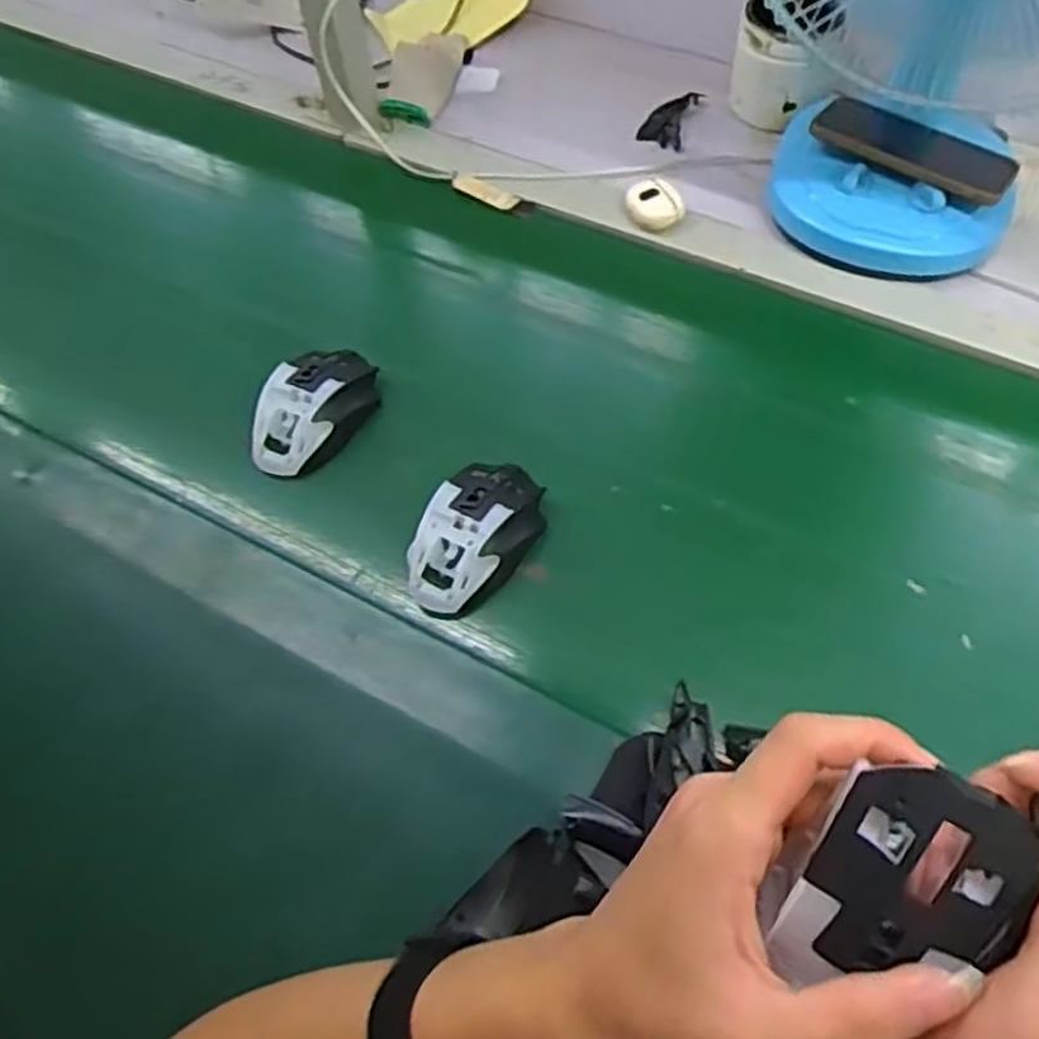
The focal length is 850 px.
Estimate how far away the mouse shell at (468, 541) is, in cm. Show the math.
Edges: (524, 470), (419, 607)
Real size ≈ 11.2 cm
Size in pixels = √((524 - 419)² + (607 - 470)²) = 173 px
Depth = focal length × real size / size in pixels = 850 × 11.2 / 173 = 55.0 cm
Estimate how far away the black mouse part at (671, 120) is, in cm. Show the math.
Edges: (689, 91), (664, 149)
Real size ≈ 6.1 cm
Size in pixels = √((689 - 664)² + (149 - 91)²) = 63 px
Depth = focal length × real size / size in pixels = 850 × 6.1 / 63 = 82.3 cm
